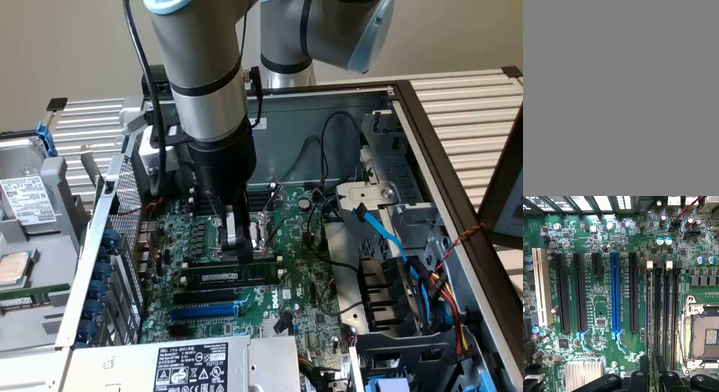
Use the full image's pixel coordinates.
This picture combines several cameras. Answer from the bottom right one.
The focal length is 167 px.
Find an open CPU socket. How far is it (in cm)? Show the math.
Position in the image: (712, 335)
Opposite edges: (709, 369), (711, 303)
Span in the image = sqrt((711 - 709)**2 + (369 - 303)**2) = 66 px
Physical span ~ 8.2 cm
Distance = focal length * physical span / span in the image = 167 * 8.2 / 66 = 20.7 cm
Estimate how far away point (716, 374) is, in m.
0.20
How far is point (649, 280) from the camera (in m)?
0.19
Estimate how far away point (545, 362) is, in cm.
20.9
